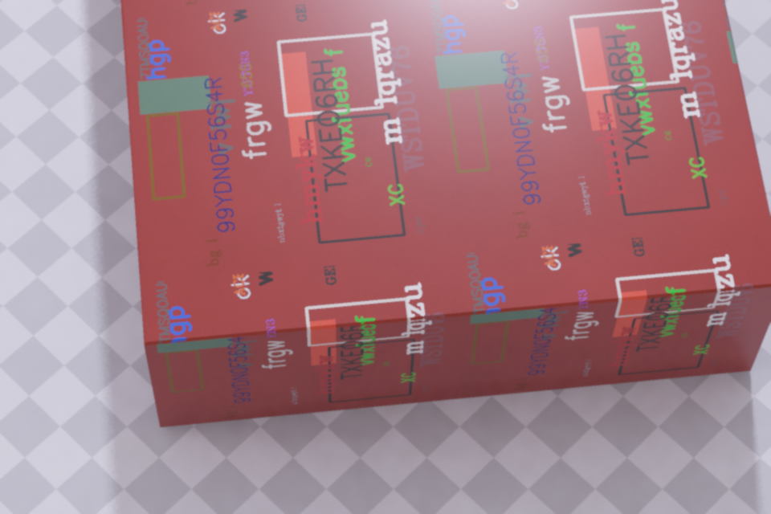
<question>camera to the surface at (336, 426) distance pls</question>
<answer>Around 0.723 m</answer>
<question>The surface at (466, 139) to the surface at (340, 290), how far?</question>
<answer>Around 0.066 m</answer>
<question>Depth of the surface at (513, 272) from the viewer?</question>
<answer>Around 0.675 m</answer>
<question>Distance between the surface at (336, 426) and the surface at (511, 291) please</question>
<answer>Around 0.087 m</answer>
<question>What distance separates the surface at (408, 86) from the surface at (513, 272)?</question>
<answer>Around 0.073 m</answer>
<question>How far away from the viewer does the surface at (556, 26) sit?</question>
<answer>Around 0.715 m</answer>
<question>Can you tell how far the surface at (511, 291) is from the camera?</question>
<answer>Around 0.672 m</answer>
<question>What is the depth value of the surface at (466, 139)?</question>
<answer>Around 0.696 m</answer>
